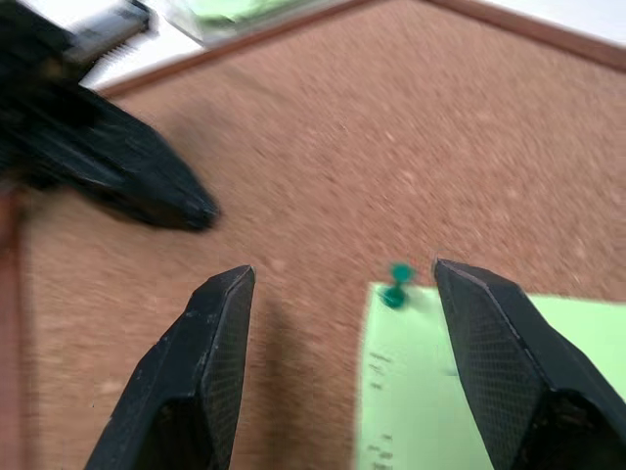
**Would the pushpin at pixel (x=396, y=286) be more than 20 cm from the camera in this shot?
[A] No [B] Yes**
A

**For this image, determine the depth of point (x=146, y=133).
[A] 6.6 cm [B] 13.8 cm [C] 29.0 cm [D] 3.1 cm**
B

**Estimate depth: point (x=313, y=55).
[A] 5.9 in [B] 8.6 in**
B

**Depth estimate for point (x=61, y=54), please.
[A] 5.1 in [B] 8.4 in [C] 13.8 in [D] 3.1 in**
A

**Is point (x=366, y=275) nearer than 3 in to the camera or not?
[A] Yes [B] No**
B

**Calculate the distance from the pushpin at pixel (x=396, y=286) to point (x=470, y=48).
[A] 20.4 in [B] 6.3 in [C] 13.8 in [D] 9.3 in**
B

